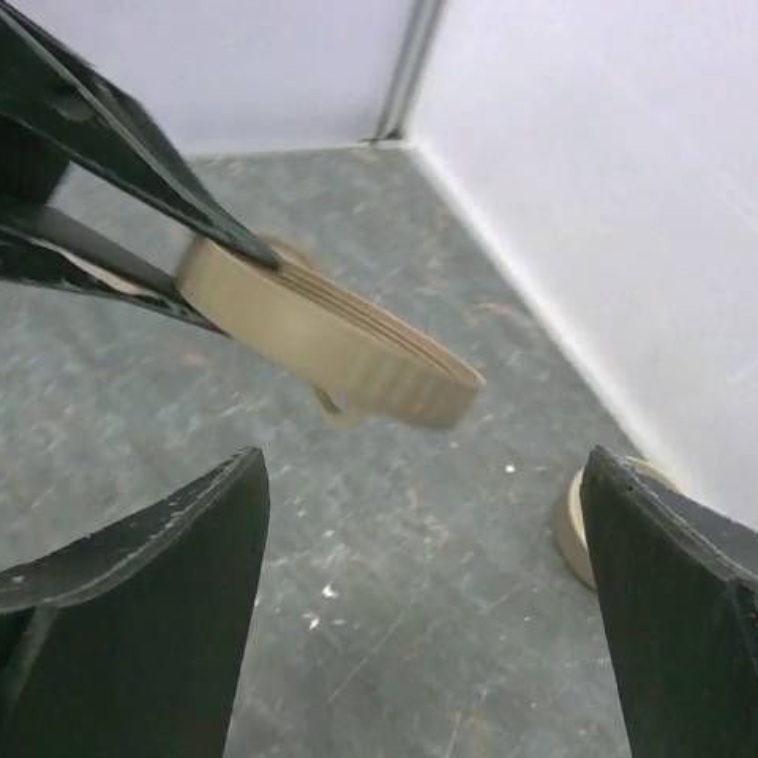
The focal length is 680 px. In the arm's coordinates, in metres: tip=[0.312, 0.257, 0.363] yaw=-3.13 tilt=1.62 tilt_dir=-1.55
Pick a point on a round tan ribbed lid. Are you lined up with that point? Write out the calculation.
Round tan ribbed lid: at (378, 370)
Going straight down, the gripper lands: below the picture
Offset right in the picture ≈ -0.006 m
Offset up in the picture ≈ 0.047 m
Picture right, in the arm's axes = (cos(yaw), sin(yaw)) = (cos(-3.13), sin(-3.13)) = (-1.000, -0.012)
Picture up, in the arm's axes = (-sin(yaw), cos(yaw)) = (0.012, -1.000)
Move = offset right × picture right + offset up × picture up = -0.006 × (-1.000, -0.012) + 0.047 × (0.012, -1.000) = (0.007, -0.047) m
New position = tip + move = (0.312, 0.257) + (0.007, -0.047) = (0.319, 0.210) m
Length of the move = √(0.007² + (-0.047)²) = 0.048 m
Lined up (within 0.02 m)? 0.048 ≥ 0.02, so no
